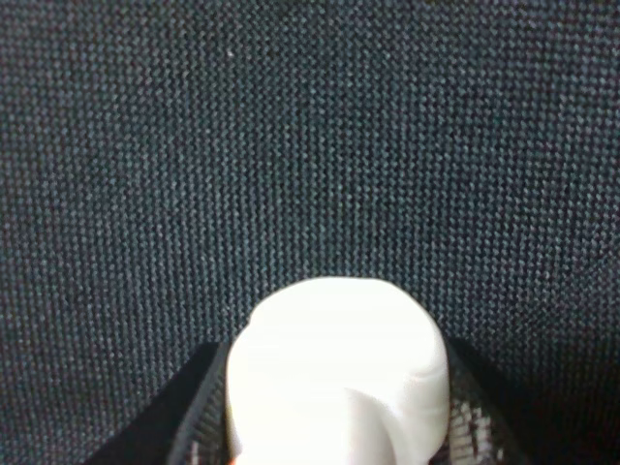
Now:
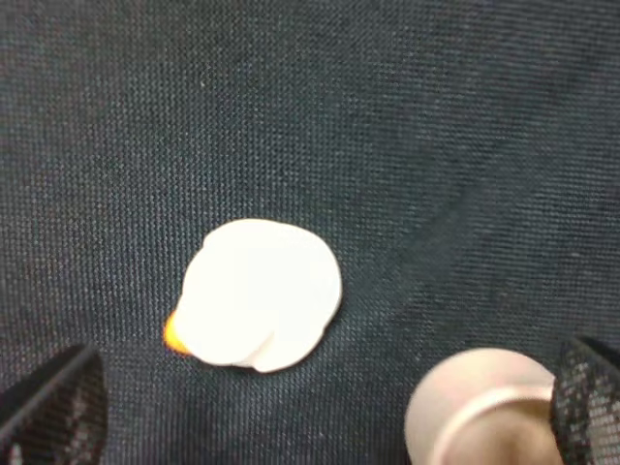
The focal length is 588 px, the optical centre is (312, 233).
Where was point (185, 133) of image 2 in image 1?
[206, 130]
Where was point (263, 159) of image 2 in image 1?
[323, 168]
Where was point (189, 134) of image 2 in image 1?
[212, 131]
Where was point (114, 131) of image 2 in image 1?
[101, 129]
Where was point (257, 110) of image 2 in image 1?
[314, 93]
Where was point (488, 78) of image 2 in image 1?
out of view
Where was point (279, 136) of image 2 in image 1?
[349, 132]
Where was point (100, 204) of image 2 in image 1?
[85, 237]
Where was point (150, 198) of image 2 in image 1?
[157, 227]
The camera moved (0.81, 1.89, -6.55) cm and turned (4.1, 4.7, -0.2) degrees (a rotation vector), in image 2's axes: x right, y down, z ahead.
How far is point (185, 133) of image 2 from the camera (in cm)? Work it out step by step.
Match in image 1: (206, 130)
Lens distortion: small
Corrected for the turn = (206, 130) rotated by (-4.1, -4.7, 0.2) degrees = (157, 171)
Parallax in y = 171 − 133 = 38 px
Pixels from centre = 171 − 233 = -62 px
Depth = (focal length × move down − pixels from centre × move ahead) / parallax = (588 × 1.89 − (-62) × (-6.55)) / 38 = (1111.32 − 406.1) / 38 = 705.22 / 38 = 18.6 cm
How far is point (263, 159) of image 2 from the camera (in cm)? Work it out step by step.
Match in image 1: (323, 168)
Lens distortion: small
Corrected for the turn = (323, 168) rotated by (-4.1, -4.7, 0.2) degrees = (275, 210)
Parallax in y = 210 − 159 = 51 px
Pixels from centre = 210 − 233 = -23 px
Depth = (focal length × move down − pixels from centre × move ahead) / parallax = (588 × 1.89 − (-23) × (-6.55)) / 51 = (1111.32 − 150.65) / 51 = 960.67 / 51 = 18.8 cm
